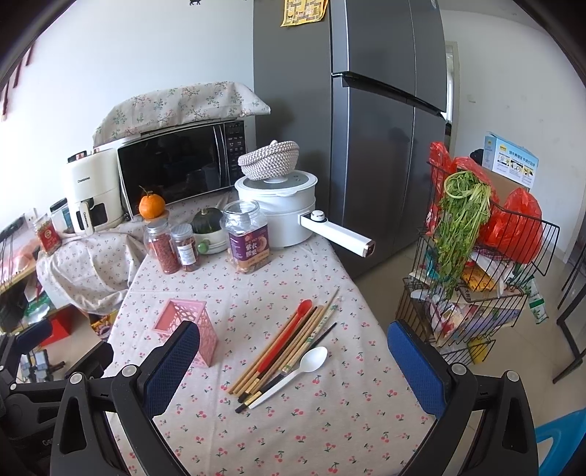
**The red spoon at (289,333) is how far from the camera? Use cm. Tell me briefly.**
It's roughly 40.0 cm from the lens.

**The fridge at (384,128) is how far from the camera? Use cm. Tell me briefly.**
It's roughly 63.4 cm from the lens.

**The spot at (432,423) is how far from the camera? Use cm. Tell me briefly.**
It's roughly 22.6 cm from the lens.

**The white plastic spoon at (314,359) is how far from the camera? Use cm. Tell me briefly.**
It's roughly 34.8 cm from the lens.

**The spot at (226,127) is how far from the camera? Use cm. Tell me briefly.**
It's roughly 64.2 cm from the lens.

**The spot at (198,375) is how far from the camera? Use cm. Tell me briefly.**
It's roughly 32.6 cm from the lens.

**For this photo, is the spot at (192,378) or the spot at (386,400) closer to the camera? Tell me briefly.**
Pretty sure it's the spot at (386,400).

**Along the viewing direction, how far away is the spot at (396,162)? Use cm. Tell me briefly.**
Somewhere near 75.6 cm.

